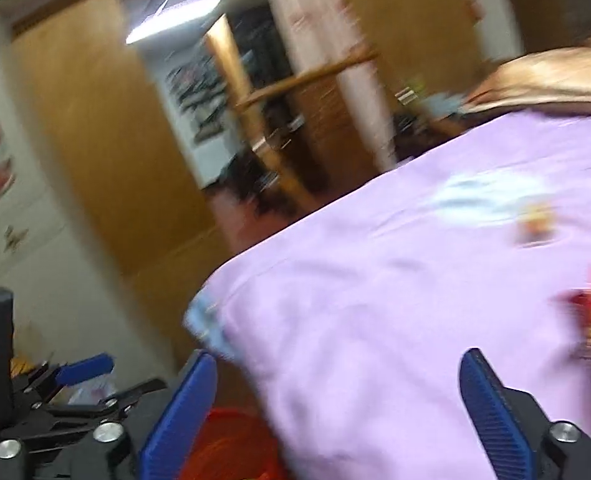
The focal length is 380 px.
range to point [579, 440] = 6 cm
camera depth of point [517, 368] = 21 cm
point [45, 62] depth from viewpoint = 132 cm
